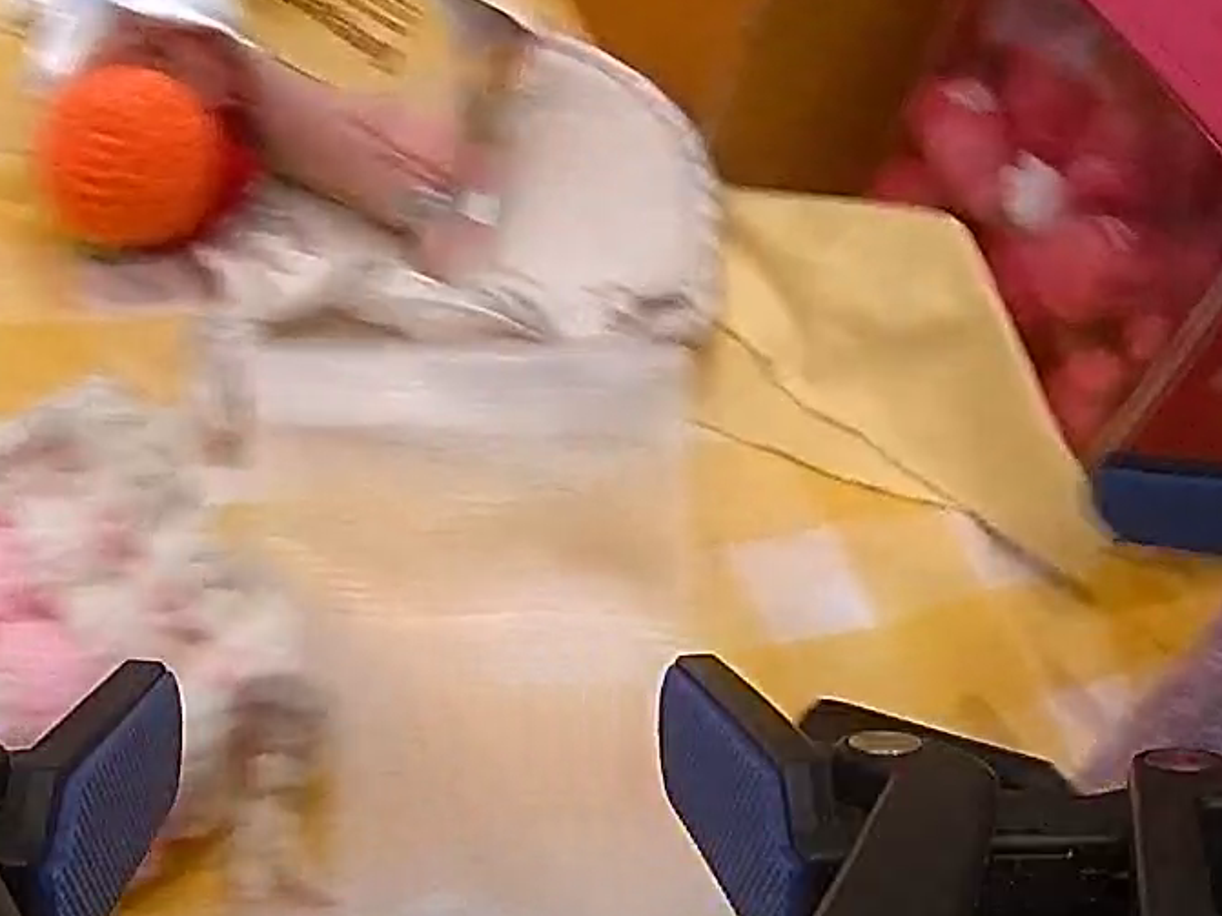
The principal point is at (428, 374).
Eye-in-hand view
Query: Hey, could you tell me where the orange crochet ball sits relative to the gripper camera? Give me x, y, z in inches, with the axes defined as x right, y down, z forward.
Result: (-2.6, -2.0, 11.6)
